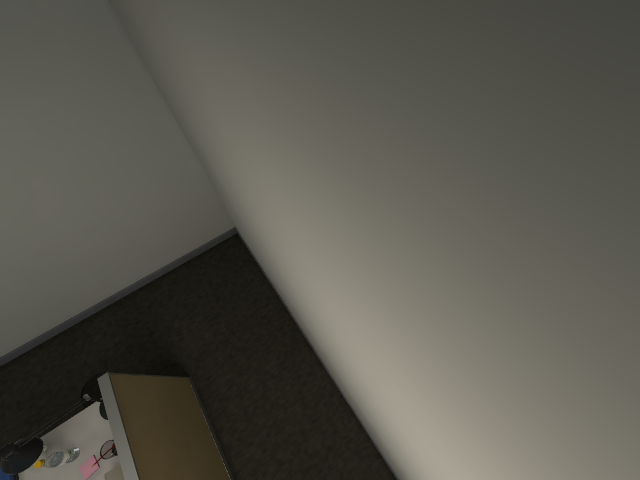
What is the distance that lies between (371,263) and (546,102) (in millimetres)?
182

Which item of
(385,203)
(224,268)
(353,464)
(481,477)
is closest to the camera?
(385,203)

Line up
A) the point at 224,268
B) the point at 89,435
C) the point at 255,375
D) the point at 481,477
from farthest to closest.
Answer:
the point at 224,268, the point at 255,375, the point at 89,435, the point at 481,477

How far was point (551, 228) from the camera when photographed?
9.4cm

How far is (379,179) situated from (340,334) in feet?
1.766

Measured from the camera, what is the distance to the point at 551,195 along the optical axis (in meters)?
0.088

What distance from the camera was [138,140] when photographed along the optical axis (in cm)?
169.3

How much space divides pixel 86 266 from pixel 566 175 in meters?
2.854

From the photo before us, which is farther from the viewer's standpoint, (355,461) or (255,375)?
(255,375)

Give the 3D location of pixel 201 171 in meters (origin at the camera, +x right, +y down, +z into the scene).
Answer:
(-0.944, -0.546, 2.137)

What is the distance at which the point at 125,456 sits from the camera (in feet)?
4.089

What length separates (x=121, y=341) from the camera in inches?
96.68

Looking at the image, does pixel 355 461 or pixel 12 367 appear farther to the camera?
pixel 12 367

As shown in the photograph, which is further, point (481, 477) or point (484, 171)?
point (481, 477)

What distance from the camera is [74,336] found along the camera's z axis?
8.144 ft

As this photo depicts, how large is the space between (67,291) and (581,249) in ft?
10.101

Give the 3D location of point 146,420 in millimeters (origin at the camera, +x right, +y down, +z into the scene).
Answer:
(-960, 999, 1484)

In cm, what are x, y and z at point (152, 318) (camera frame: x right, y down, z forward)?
(-159.4, 74.7, 255.1)

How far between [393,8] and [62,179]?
2188 mm

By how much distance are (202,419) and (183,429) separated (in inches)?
13.43

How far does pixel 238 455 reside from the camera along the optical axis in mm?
2051

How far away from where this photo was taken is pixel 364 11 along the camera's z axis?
111 mm

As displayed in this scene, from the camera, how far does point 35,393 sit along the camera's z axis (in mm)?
2267
